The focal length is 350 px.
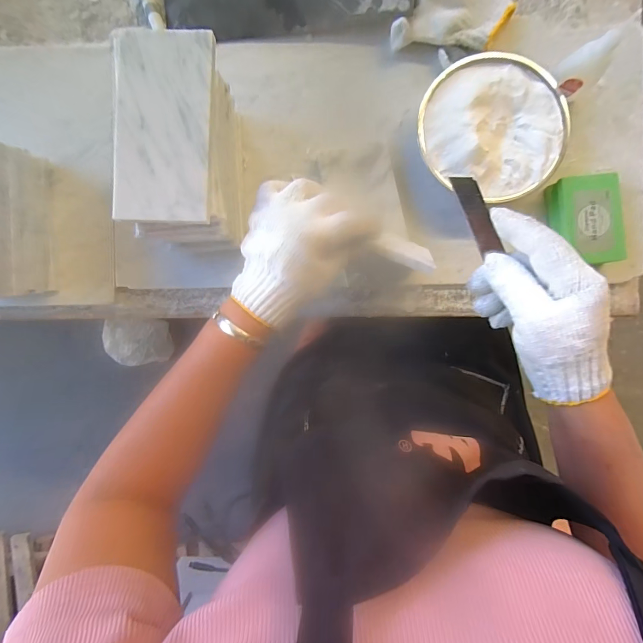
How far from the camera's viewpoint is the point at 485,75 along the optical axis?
34.7cm

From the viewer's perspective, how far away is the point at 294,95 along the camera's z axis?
398mm

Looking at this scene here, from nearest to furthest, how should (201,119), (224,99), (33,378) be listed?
1. (201,119)
2. (224,99)
3. (33,378)

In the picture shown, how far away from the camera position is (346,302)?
410mm

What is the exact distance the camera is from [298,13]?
379 mm

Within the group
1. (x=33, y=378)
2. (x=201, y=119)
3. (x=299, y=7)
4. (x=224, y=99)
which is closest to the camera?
(x=201, y=119)

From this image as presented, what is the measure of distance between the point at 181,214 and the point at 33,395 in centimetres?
141.8

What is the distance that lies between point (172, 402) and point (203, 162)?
20.1 centimetres

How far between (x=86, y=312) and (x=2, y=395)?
121.6 cm

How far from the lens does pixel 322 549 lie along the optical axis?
0.179m

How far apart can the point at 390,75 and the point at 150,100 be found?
261 millimetres

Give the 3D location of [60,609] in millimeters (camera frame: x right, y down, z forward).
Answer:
(-144, 160, 192)

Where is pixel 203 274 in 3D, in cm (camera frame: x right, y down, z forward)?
(-13.8, -5.5, 40.3)

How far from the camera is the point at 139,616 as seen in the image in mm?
190

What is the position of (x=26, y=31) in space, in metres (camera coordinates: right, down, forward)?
(-0.345, -0.340, 0.405)

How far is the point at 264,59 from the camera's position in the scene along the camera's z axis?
39.4cm

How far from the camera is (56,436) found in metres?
1.291

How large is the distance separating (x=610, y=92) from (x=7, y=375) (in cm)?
173.3

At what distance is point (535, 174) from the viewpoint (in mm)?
353

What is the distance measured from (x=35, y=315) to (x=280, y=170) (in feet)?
1.121

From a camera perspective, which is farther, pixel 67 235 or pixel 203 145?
pixel 67 235

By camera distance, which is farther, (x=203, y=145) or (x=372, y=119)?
(x=372, y=119)
